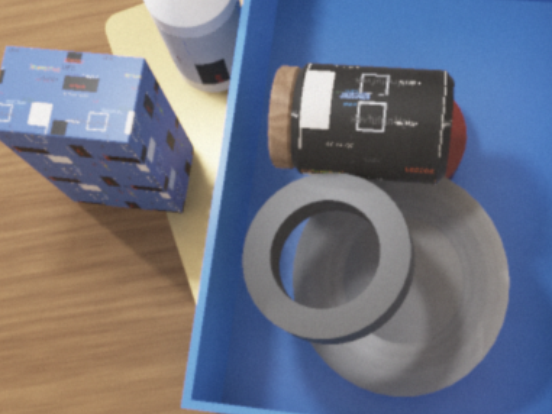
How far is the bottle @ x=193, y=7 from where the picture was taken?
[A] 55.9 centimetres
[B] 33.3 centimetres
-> A
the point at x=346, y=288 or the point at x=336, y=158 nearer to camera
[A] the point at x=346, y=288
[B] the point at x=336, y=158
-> B
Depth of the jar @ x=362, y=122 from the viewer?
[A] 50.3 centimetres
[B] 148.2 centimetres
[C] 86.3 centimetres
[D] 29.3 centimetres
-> A
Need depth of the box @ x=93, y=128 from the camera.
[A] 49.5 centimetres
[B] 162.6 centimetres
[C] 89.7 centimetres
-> A
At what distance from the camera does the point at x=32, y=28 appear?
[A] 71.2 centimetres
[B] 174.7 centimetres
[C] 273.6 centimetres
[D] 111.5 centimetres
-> A
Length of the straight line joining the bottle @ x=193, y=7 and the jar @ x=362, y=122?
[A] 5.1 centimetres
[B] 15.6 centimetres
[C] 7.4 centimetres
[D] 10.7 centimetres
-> B
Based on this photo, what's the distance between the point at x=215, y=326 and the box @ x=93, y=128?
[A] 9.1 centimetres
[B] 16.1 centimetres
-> B
